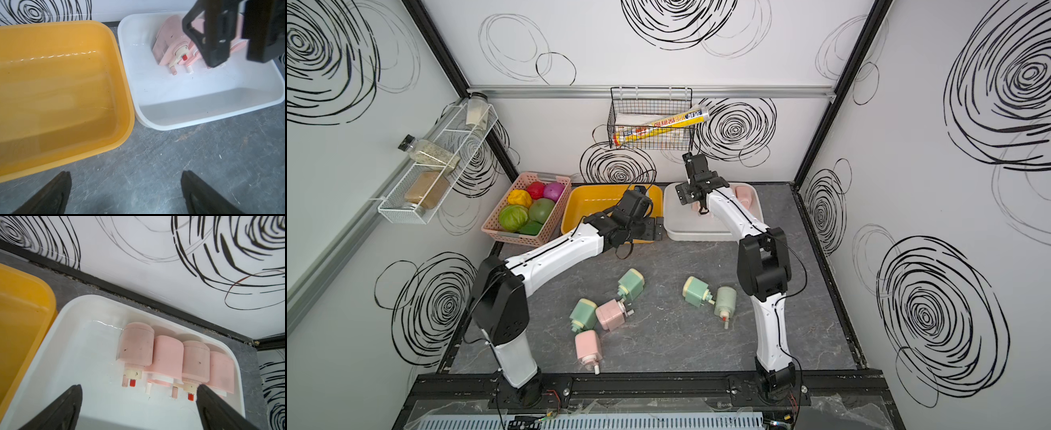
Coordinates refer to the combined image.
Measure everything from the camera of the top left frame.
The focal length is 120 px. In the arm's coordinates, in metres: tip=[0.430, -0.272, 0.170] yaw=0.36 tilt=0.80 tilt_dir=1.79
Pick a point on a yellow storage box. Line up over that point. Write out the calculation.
Yellow storage box: at (33, 88)
Spot straight below the gripper: (114, 160)
Offset right in the image ≈ -0.182 m
Offset up in the image ≈ 0.140 m
Image right, in the arm's axes = (cos(yaw), sin(yaw)) = (cos(0.36), sin(0.36)) = (0.936, 0.352)
Image up, in the arm's axes = (-sin(yaw), cos(yaw)) = (-0.352, 0.936)
Move = offset right · image right + offset up · image up = -0.182 · (0.936, 0.352) + 0.140 · (-0.352, 0.936) = (-0.220, 0.067) m
New position = tip + move = (0.430, -0.272) + (-0.220, 0.067) = (0.210, -0.205) m
Length of the move = √((-0.220)² + 0.067²) = 0.230 m
Lined up to begin with (within 0.02 m)? 0.230 ≥ 0.02, so no
